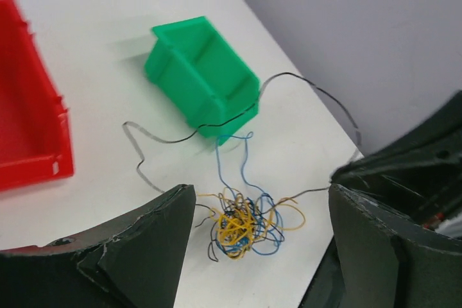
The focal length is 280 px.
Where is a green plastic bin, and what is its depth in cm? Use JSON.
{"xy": [208, 90], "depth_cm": 38.2}
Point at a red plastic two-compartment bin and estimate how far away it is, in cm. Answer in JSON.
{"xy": [30, 158], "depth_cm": 24.7}
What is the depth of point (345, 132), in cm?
80.8
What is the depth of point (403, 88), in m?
0.696
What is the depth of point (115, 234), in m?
0.079
